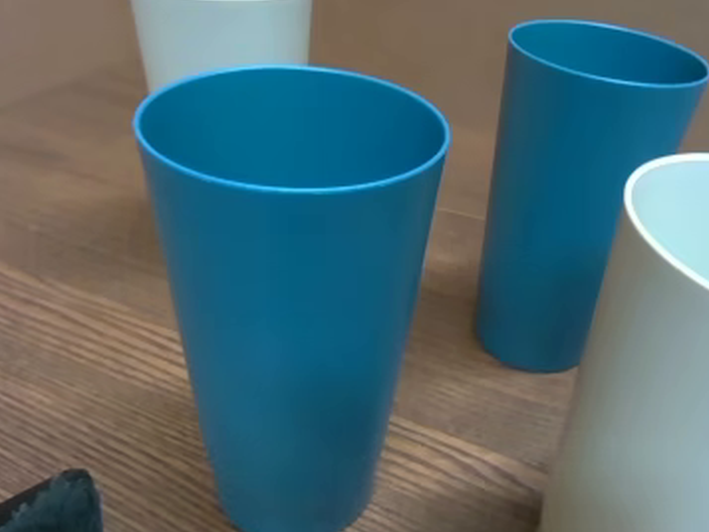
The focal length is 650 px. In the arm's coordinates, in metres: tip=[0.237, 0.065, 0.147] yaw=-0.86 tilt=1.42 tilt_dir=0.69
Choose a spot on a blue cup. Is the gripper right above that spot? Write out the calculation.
Blue cup: at (294, 151)
Spot straight below the gripper: below the picture
Gap right in the picture ~ -0.045 m
Gap up in the picture ~ 0.160 m
Picture right, in the arm's axes = (cos(yaw), sin(yaw)) = (cos(-0.86), sin(-0.86)) = (0.652, -0.758)
Picture up, in the arm's axes = (-sin(yaw), cos(yaw)) = (0.758, 0.652)
Move = gap right * picture right + gap up * picture up = -0.045 * (0.652, -0.758) + 0.160 * (0.758, 0.652) = (0.092, 0.138) m
New position = tip + move = (0.237, 0.065) + (0.092, 0.138) = (0.329, 0.203) m
Length of the move = sqrt(0.092**2 + 0.138**2) = 0.166 m
Lined up (within 0.02 m)? 0.166 >= 0.02, so no
